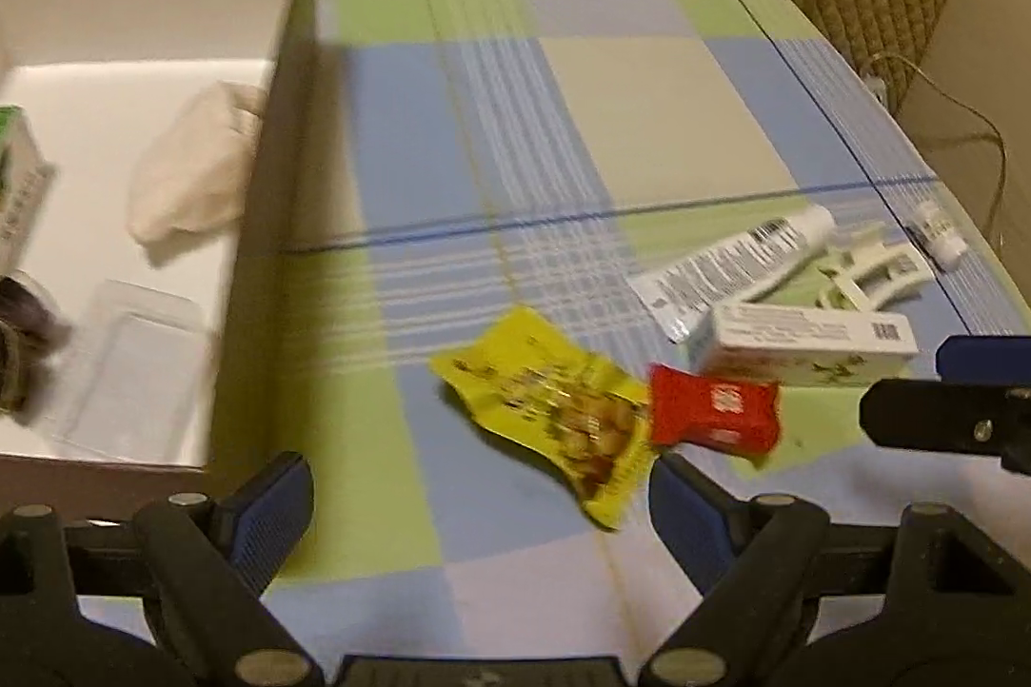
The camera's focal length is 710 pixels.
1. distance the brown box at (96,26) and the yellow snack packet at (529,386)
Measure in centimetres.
Approximately 35.5 centimeters
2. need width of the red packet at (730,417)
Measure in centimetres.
Approximately 3.2 centimeters
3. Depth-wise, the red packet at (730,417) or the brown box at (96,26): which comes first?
The red packet
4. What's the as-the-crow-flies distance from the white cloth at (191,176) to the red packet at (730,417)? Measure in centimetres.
Approximately 27.2 centimeters
